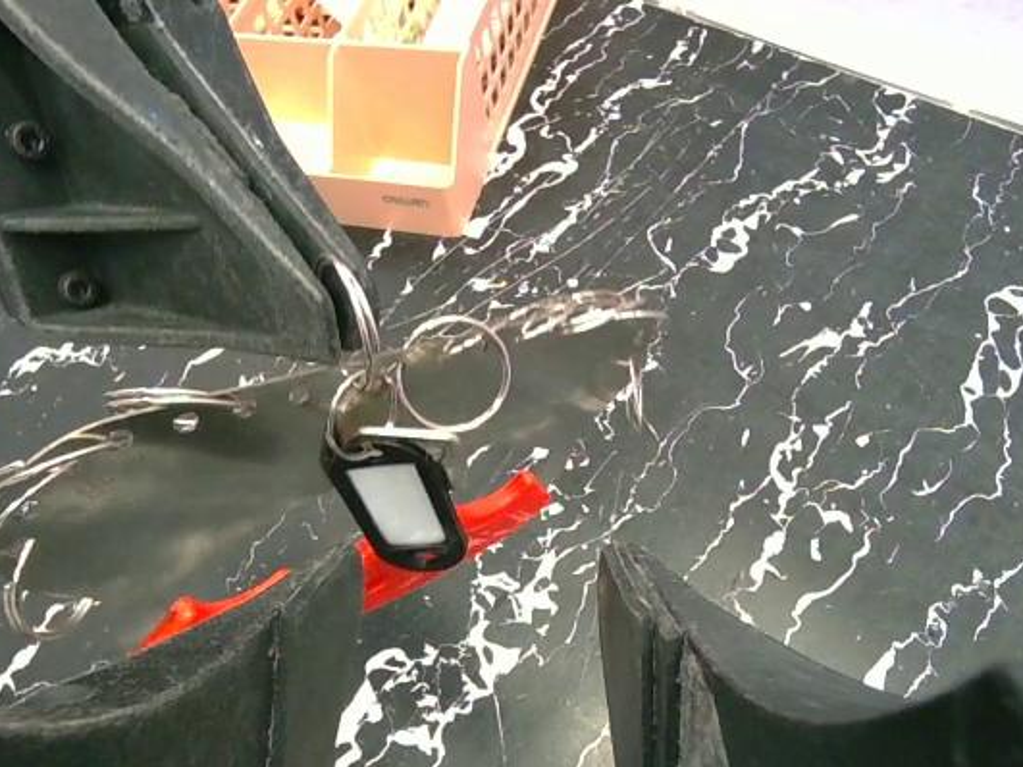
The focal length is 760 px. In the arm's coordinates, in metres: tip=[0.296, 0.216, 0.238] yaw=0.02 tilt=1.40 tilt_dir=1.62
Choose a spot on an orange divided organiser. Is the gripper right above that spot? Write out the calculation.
Orange divided organiser: pixel (392, 101)
Going straight down, the gripper lands at: (560, 749)
Gap right in the picture ~ -0.086 m
Gap up in the picture ~ 0.379 m
Picture right, in the arm's axes = (cos(yaw), sin(yaw)) = (cos(0.02), sin(0.02)) = (1.000, 0.020)
Picture up, in the arm's axes = (-sin(yaw), cos(yaw)) = (-0.020, 1.000)
Move = gap right * picture right + gap up * picture up = -0.086 * (1.000, 0.020) + 0.379 * (-0.020, 1.000) = (-0.094, 0.377) m
Goal = tip + move = (0.296, 0.216) + (-0.094, 0.377) = (0.202, 0.593) m
Length of the move = sqrt((-0.094)**2 + 0.377**2) = 0.389 m
Lined up (within 0.02 m)? 0.389 >= 0.02, so no
